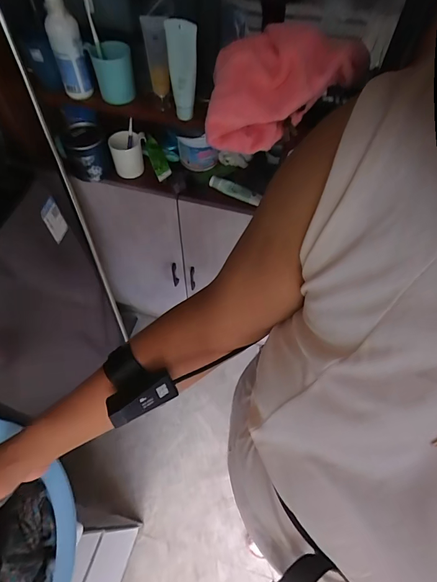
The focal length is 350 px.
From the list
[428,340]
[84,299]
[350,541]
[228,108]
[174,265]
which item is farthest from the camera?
[84,299]

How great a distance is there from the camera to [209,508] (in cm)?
120.9

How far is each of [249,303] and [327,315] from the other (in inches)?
3.36

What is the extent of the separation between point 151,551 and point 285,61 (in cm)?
140.5

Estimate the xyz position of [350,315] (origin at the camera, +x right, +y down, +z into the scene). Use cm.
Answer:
(8.8, 1.6, 23.6)

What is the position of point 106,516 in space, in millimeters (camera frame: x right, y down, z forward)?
(-354, 713, 1116)

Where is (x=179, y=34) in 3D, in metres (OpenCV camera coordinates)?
(-0.070, -0.455, 0.625)

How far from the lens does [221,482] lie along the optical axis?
1251 millimetres

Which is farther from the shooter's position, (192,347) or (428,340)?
(192,347)

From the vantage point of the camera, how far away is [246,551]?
113.8 cm

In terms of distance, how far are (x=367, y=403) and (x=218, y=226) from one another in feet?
2.521

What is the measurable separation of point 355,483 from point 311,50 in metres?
0.735

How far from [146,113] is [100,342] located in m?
1.073

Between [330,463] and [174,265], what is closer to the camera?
[330,463]

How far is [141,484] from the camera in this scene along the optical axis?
119.9 centimetres

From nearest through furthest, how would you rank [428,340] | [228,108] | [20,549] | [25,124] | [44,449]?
1. [428,340]
2. [44,449]
3. [20,549]
4. [228,108]
5. [25,124]

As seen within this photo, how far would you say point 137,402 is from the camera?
35.5cm

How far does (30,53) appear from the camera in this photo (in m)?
0.717

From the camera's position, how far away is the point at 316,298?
256mm

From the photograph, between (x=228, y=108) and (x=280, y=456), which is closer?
(x=280, y=456)

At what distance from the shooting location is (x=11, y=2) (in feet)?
2.262

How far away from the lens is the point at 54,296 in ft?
4.550

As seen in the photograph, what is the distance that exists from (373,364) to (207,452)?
1.183 metres
